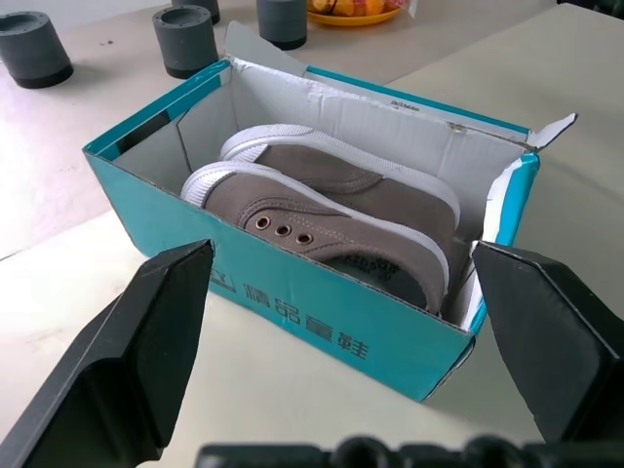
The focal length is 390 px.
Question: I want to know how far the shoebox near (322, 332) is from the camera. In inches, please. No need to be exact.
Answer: ~8 in

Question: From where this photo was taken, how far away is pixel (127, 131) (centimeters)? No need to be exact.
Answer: ~22 cm

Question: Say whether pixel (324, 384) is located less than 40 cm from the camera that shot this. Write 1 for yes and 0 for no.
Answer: 1

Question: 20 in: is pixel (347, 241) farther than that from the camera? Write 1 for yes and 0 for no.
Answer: 0

